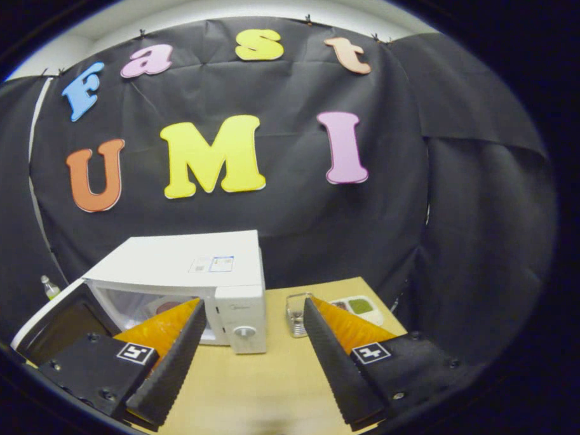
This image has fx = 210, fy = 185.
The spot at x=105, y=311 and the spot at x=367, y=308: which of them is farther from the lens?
The spot at x=367, y=308 is further.

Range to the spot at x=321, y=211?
73.8 centimeters from the camera.

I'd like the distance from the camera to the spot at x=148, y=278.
It's about 30.5 centimeters away.

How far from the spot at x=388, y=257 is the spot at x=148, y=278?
~93.2 centimeters

